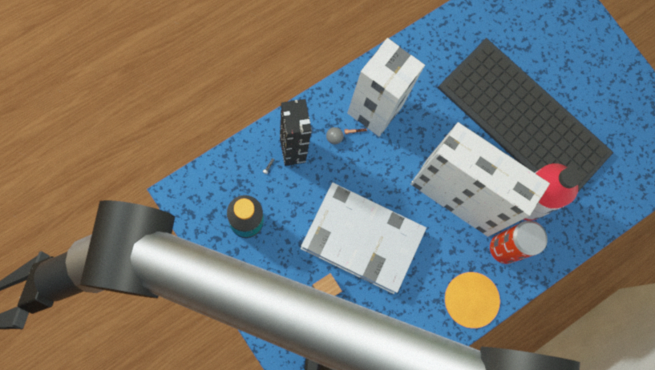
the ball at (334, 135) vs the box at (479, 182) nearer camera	The box
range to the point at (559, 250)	1.27 m
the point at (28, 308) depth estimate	0.91 m
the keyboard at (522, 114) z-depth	1.30 m
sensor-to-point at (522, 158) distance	1.29 m
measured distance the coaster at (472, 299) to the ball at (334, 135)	0.36 m
